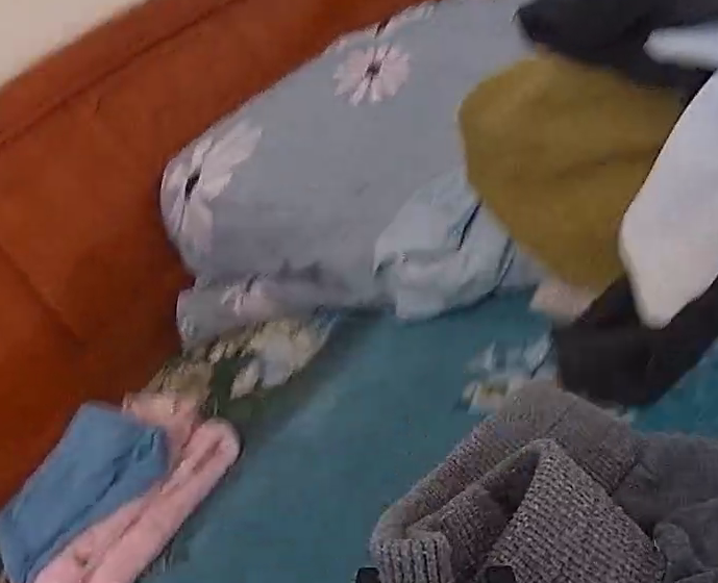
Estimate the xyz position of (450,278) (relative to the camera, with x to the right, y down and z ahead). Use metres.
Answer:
(0.091, -0.014, 0.636)

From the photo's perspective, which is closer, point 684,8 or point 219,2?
point 684,8

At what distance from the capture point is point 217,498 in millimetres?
625

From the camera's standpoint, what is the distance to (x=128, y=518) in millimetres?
600

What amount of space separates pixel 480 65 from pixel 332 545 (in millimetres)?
923

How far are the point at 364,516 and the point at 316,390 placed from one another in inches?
9.67

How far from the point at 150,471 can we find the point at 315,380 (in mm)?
212

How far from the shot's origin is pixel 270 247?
90.1 cm

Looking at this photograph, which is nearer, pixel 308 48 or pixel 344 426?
pixel 344 426

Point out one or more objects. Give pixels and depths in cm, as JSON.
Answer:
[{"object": "wooden headboard", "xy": [65, 205], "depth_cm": 106.5}]

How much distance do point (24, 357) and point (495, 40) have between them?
101.8 centimetres

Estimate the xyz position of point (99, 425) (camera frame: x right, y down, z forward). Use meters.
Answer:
(-0.303, 0.142, 0.689)

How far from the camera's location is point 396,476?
48.9 centimetres

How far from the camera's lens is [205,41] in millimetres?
1276

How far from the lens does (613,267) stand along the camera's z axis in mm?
484

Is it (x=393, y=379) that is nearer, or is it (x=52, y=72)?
(x=393, y=379)

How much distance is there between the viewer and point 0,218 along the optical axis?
1000mm

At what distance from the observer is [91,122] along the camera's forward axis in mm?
1119
